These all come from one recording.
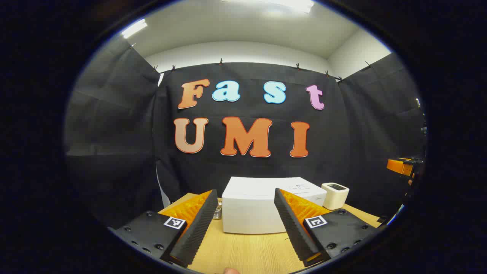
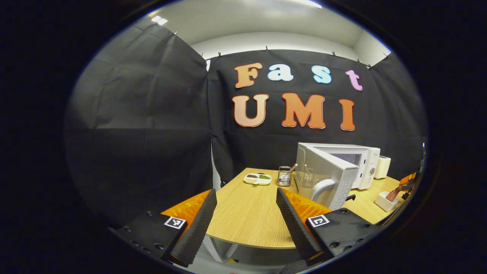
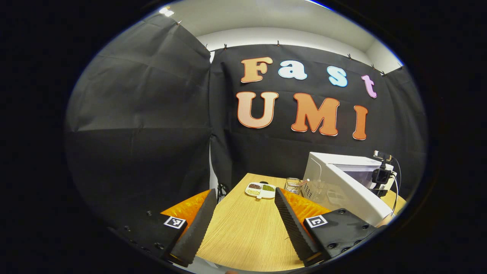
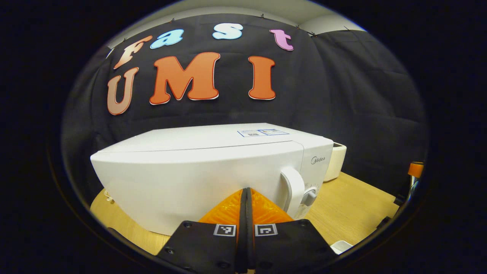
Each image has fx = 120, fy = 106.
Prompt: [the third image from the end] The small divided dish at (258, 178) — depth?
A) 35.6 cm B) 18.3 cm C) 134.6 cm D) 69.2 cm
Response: D

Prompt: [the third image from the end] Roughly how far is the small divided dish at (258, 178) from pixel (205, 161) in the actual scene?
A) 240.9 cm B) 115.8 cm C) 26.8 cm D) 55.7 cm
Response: D

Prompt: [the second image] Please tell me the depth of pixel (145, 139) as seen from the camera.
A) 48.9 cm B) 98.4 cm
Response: A

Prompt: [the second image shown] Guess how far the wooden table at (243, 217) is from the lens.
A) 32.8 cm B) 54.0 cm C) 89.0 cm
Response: A

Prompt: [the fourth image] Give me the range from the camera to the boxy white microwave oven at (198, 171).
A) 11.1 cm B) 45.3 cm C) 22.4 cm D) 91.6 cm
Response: A

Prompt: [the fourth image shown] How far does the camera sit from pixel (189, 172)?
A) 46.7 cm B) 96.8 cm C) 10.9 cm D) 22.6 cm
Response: C

